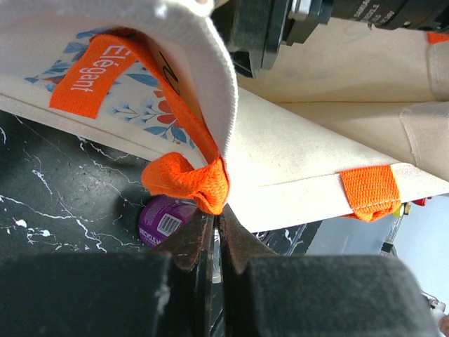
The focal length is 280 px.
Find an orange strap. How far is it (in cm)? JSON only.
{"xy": [372, 189], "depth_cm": 17.5}
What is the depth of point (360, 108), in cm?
22.9
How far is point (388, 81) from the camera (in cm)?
21.0
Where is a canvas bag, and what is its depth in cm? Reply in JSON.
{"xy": [348, 111], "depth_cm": 23.5}
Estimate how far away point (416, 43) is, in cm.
18.5
